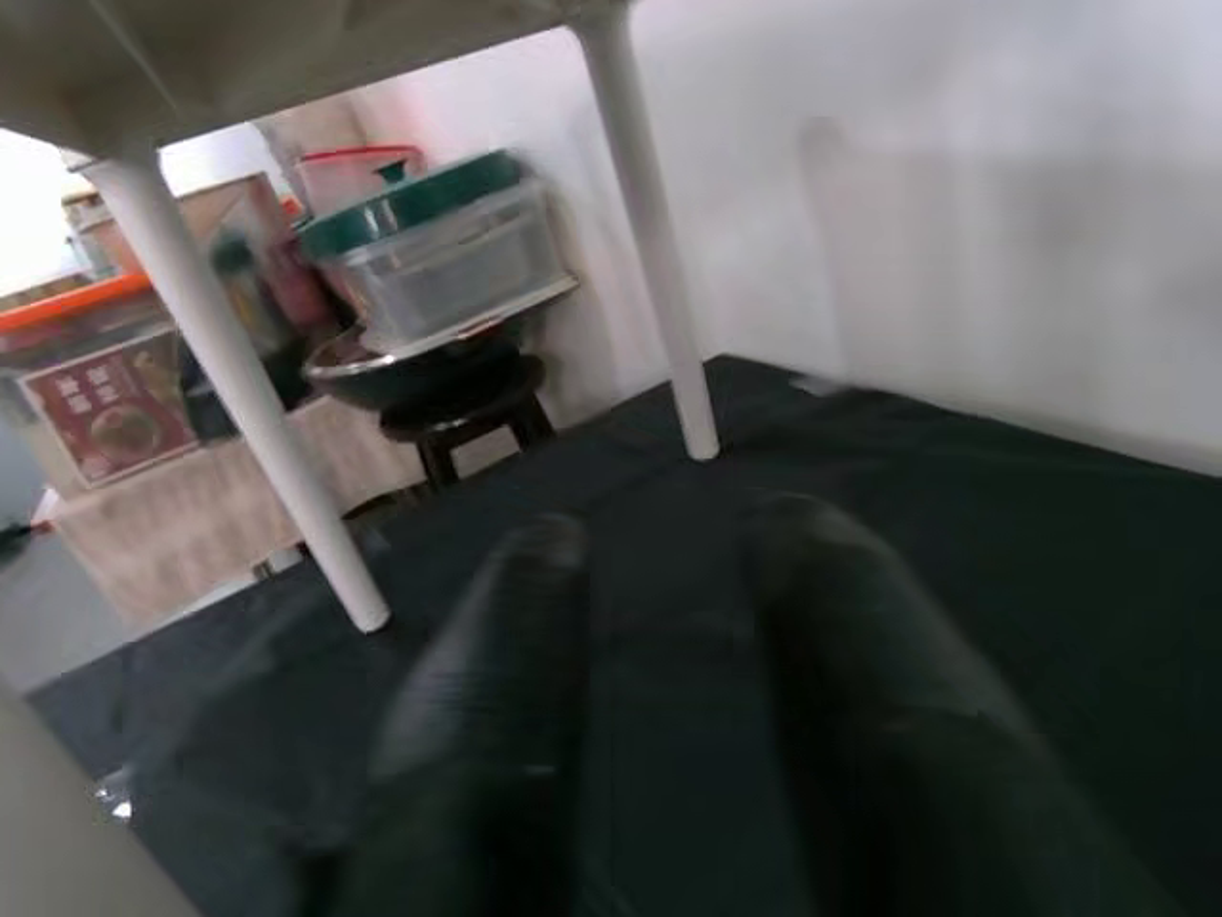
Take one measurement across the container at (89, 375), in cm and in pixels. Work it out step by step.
True span ≈ 28.3 cm
Endpoints: (64, 295), (120, 475)
Span in the image = √((120 - 64)² + (475 - 295)²) = 189 px
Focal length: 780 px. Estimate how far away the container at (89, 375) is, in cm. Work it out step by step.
Distance from the camera = focal length × true span / span in the image = 780 × 28.3 / 189 = 116.8 cm
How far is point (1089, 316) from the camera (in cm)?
54.2
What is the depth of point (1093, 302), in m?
0.535
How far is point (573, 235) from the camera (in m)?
1.094
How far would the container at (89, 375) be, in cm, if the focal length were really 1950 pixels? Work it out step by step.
Distance from the camera = focal length × true span / span in the image = 1950 × 28.3 / 189 = 292.0 cm
